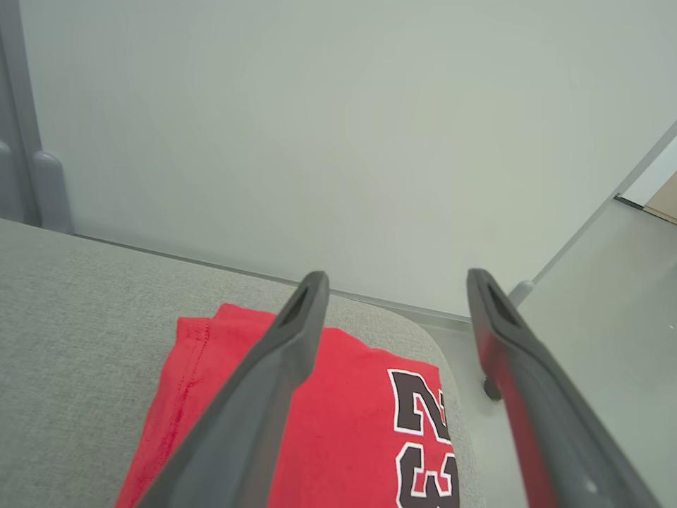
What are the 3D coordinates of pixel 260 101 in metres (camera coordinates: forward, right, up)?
(0.530, -0.112, 0.224)

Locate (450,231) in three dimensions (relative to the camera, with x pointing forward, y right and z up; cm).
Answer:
(69.4, 23.2, 4.6)

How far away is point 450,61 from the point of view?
1.601 ft

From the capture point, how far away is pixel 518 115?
53.8cm

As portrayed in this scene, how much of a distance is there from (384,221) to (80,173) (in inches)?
20.41

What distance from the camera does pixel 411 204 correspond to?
0.652 meters

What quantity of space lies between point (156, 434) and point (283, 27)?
18.96 inches

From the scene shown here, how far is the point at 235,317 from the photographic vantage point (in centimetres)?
23.2

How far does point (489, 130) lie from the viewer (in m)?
0.556

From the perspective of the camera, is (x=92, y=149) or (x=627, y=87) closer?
(x=627, y=87)

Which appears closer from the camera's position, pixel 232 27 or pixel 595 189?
pixel 232 27

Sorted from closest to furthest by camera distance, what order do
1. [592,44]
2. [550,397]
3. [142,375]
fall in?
[550,397] < [142,375] < [592,44]

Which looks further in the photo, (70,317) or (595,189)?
(595,189)

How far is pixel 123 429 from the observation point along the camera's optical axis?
0.740 feet

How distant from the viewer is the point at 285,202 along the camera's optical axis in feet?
2.126

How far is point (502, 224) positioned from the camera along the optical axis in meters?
0.682

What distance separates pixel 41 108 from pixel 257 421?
67.2 cm

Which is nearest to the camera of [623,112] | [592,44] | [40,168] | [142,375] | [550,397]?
[550,397]

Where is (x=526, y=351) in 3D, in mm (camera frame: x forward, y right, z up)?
(72, 42, -22)

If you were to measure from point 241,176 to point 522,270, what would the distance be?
63.7 centimetres

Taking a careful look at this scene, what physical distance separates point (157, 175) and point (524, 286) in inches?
31.19

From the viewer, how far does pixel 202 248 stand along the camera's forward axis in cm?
72.1

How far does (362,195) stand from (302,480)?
499 millimetres
